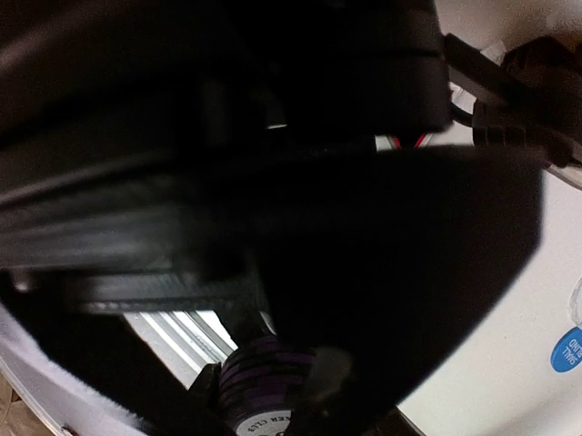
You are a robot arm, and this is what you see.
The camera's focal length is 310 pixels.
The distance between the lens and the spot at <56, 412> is 357 millimeters.
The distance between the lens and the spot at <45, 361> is 32 millimeters.
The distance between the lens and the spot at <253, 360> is 75 millimeters.
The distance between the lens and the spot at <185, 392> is 52 millimeters.
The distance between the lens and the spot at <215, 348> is 234 millimeters.
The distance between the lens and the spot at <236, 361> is 77 millimeters.
